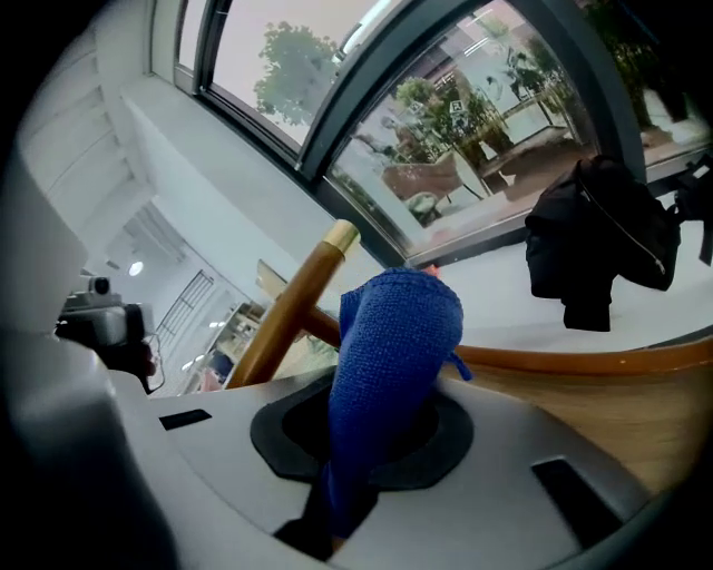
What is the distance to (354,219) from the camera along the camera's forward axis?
0.71 metres

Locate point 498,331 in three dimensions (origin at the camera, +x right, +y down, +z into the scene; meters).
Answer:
(0.320, 0.115, 0.328)

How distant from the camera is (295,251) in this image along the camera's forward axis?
0.56 m

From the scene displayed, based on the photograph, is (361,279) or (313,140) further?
(361,279)

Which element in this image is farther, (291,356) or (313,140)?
(291,356)

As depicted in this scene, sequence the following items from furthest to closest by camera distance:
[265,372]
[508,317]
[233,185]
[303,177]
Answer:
[303,177] → [233,185] → [508,317] → [265,372]

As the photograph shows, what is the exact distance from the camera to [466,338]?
0.39m

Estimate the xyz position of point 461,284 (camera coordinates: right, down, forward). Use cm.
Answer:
(32.6, 0.6, 51.3)

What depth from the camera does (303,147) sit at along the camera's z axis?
1.620 feet

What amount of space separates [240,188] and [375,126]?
516mm

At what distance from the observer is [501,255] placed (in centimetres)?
44.0

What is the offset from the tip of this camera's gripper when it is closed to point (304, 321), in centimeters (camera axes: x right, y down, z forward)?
(-3.6, -2.5, 1.0)

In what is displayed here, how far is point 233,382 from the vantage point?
9.7 cm

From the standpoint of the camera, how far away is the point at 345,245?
0.447 ft

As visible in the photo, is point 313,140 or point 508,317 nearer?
point 508,317

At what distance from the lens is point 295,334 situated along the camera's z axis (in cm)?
11.2

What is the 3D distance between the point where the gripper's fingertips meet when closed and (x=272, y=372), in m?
0.06

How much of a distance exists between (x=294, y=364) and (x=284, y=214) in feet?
1.98

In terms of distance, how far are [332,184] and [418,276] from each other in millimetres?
757

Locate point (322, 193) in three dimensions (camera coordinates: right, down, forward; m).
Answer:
(-0.170, -0.371, 0.638)

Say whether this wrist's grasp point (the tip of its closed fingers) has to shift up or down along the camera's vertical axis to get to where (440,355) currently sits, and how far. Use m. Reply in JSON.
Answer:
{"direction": "up", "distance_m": 0.026}

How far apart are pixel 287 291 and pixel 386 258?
0.68 metres

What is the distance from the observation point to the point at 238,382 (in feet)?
0.30

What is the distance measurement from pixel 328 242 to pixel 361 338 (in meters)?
0.09

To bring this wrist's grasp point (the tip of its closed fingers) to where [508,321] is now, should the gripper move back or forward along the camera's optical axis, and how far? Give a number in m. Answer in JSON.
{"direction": "forward", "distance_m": 0.214}

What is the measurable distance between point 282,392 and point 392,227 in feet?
2.79

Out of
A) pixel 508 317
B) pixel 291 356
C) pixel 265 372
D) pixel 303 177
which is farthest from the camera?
pixel 291 356
